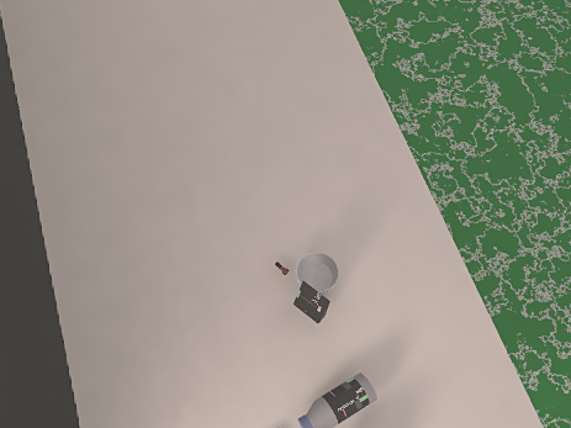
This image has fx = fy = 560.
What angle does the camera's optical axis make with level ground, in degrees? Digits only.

63

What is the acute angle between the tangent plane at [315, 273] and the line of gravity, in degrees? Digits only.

90

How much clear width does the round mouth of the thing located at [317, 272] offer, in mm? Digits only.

73

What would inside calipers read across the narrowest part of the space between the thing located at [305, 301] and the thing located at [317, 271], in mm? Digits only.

7

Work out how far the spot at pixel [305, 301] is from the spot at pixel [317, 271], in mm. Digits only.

75

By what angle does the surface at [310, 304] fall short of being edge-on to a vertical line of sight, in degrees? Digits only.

14

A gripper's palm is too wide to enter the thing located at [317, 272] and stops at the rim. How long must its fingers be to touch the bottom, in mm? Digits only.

23

